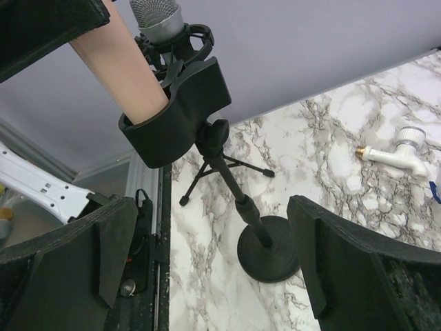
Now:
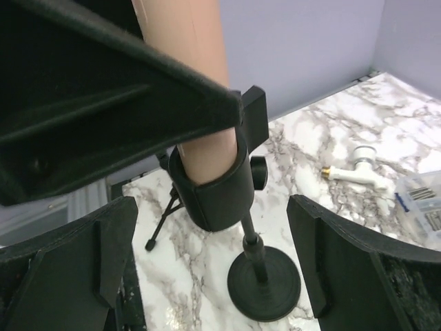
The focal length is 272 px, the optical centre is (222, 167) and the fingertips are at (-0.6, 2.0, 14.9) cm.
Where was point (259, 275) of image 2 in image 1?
[261, 239]
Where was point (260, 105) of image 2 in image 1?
[212, 73]
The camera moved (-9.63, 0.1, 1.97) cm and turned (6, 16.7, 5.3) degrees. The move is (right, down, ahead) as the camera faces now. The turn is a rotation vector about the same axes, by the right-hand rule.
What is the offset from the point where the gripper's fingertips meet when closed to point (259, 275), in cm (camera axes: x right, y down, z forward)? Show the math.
In image 1: (261, 239)
Lens distortion: small
Corrected for the turn = (261, 239) rotated by (-6, -16.7, -5.3) degrees = (189, 270)
Shift in x = 189 - 259 = -70 px
Pixels from centre = 189 - 222 = -33 px
Depth = (focal length * move right - pixels from centre * move ahead) / shift = (272 * (-9.63) - (-33) * 1.97) / (-70) = (-2619.36 - (-65.01)) / (-70) = -2554.35 / (-70) = 36.5 cm
Right of the camera ≈ 5.0 cm
Down from the camera ≈ 14.7 cm
Offset = (right, down, depth) - fingertips = (5.0, 14.7, 36.5) - (-0.6, 2.0, 14.9) = (5.6, 12.7, 21.6) cm
If I closed now, would that point be between the fingertips? no
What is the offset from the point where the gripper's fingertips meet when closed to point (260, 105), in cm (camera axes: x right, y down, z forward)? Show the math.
In image 1: (212, 73)
Lens distortion: small
Corrected for the turn = (212, 73) rotated by (-6, -16.7, -5.3) degrees = (123, 105)
Shift in x = 123 - 260 = -137 px
Pixels from centre = 123 - 222 = -99 px
Depth = (focal length * move right - pixels from centre * move ahead) / shift = (272 * (-9.63) - (-99) * 1.97) / (-137) = (-2619.36 - (-195.03)) / (-137) = -2424.33 / (-137) = 17.7 cm
Right of the camera = (x - centre x) * depth / focal length = (260 - 222) * 17.7 / 272 = 2.5 cm
Down from the camera = (y - centre y) * depth / focal length = (105 - 167) * 17.7 / 272 = -4.0 cm
Offset = (right, down, depth) - fingertips = (2.5, -4.0, 17.7) - (-0.6, 2.0, 14.9) = (3.1, -6.0, 2.8) cm
If I closed now, would that point be between the fingertips? no
